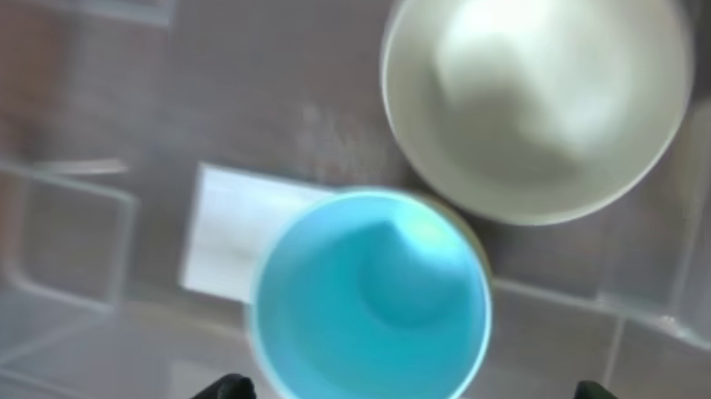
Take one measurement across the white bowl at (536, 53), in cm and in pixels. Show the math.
Actual size ≈ 11.8 cm
Opposite edges: (381, 79), (691, 72)
Size in pixels = sqrt((691 - 381)^2 + (79 - 72)^2) = 310 px
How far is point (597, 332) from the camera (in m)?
0.281
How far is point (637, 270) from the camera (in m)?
0.280
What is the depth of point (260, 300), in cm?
17.8
